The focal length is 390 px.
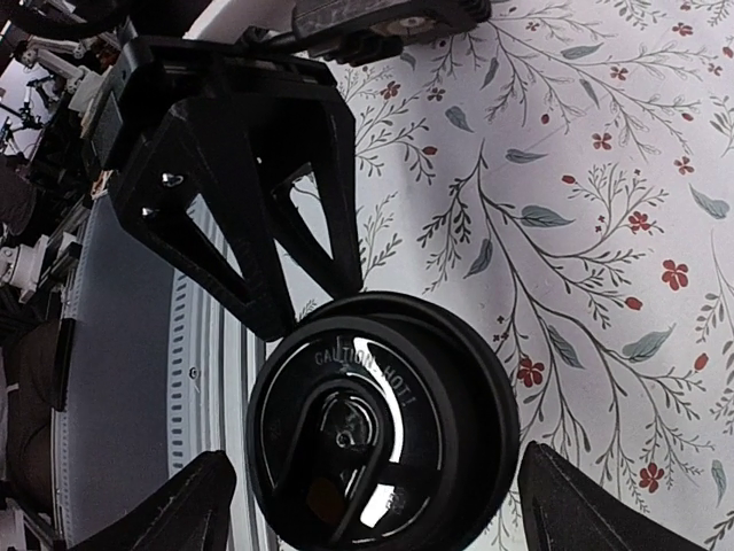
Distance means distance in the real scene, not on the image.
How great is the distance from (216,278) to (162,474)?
0.991ft

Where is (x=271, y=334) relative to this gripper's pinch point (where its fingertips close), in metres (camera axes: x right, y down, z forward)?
(-0.034, -0.032, 0.035)

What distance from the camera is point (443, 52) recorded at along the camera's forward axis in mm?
292

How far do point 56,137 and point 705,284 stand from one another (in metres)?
3.825

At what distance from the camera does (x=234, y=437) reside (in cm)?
27.7

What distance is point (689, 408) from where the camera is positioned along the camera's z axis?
0.140 m

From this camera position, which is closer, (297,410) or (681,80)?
(297,410)

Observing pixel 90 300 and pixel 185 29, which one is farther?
pixel 90 300

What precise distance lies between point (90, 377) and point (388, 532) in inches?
21.64

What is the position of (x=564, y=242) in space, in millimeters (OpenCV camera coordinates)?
(110, -17, 201)

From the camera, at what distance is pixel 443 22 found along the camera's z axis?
9.8 centimetres

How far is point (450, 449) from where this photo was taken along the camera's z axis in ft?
0.272

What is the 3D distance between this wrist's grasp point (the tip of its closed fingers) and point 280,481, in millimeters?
29

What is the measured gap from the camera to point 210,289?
0.436 feet

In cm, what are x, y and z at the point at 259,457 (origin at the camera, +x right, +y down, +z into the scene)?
(-3.4, 5.8, 11.1)

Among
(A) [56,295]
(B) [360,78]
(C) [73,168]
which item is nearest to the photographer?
(B) [360,78]

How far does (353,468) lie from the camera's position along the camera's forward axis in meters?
0.096

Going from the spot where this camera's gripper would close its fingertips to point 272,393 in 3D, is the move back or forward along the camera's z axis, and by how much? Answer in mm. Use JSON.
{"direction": "forward", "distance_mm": 22}

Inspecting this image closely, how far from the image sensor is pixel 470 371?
0.095 meters

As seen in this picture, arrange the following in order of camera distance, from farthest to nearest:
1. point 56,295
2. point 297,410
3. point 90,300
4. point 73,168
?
point 73,168, point 56,295, point 90,300, point 297,410

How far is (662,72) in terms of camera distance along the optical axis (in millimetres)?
190

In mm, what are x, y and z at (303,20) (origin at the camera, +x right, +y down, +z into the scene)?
(-18, -70, 91)

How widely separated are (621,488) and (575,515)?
0.132 metres

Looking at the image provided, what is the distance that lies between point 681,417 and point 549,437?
2.81 inches

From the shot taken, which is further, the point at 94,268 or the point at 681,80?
the point at 94,268

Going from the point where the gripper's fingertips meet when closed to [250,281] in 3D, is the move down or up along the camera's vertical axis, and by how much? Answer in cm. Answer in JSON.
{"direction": "up", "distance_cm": 5.0}

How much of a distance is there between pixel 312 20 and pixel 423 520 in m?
0.132
